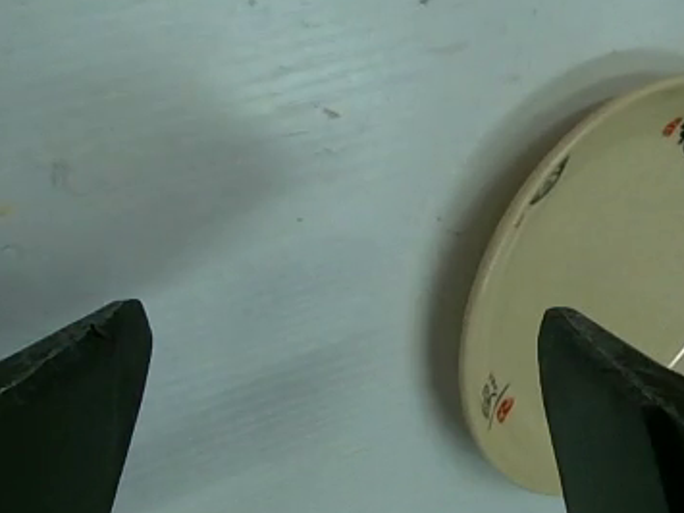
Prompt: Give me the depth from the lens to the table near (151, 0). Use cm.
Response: approx. 16.1 centimeters

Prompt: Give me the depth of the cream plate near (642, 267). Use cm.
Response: approx. 26.4 centimeters

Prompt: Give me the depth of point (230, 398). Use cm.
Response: approx. 20.9 centimeters

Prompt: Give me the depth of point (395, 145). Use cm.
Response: approx. 20.3 centimeters

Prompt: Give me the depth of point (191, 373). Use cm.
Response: approx. 20.1 centimeters

